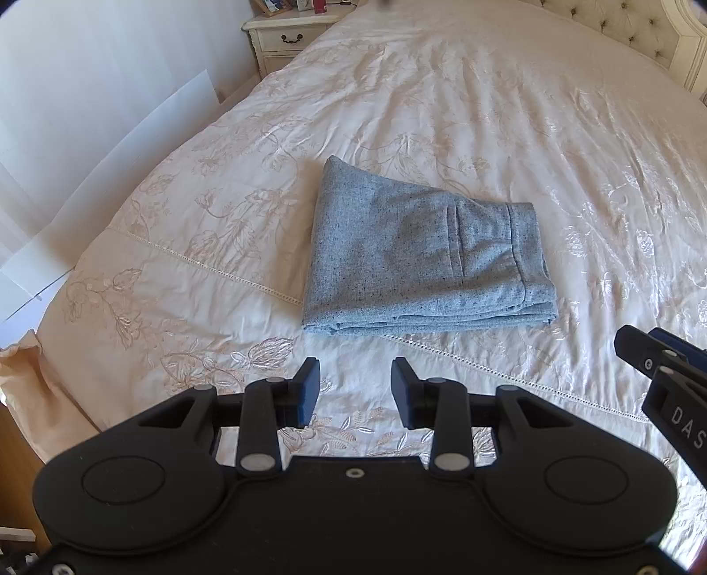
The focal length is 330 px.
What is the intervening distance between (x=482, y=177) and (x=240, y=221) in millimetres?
380

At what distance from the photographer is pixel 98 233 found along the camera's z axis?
38.44 inches

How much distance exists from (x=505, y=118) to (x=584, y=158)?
0.18 metres

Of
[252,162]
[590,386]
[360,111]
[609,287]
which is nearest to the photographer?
[590,386]

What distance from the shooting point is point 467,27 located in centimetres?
85.0

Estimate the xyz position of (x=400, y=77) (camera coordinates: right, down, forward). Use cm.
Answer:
(9.4, -49.7, 65.6)

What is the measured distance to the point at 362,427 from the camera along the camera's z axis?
0.32 meters

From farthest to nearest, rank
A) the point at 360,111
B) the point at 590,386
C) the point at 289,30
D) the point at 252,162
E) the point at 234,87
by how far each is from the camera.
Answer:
the point at 234,87, the point at 289,30, the point at 360,111, the point at 252,162, the point at 590,386

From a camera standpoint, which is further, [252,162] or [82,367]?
[252,162]

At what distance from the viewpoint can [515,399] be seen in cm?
8.6

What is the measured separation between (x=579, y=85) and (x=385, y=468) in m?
1.11

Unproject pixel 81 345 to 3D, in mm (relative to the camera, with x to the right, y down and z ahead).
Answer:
(-415, 83, 358)

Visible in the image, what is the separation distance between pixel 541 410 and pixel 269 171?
1.691 feet

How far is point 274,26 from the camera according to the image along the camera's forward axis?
4.045 feet

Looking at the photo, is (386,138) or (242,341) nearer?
(242,341)

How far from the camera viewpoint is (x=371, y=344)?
0.37 metres

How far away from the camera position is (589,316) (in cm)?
36.5

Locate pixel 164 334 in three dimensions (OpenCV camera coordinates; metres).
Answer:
(-0.258, 0.058, 0.379)

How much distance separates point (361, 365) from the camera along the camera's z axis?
35.8 cm

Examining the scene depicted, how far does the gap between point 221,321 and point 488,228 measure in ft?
1.17

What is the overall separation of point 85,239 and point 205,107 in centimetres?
84.8

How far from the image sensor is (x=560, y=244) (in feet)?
1.36

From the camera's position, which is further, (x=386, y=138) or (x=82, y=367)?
(x=386, y=138)
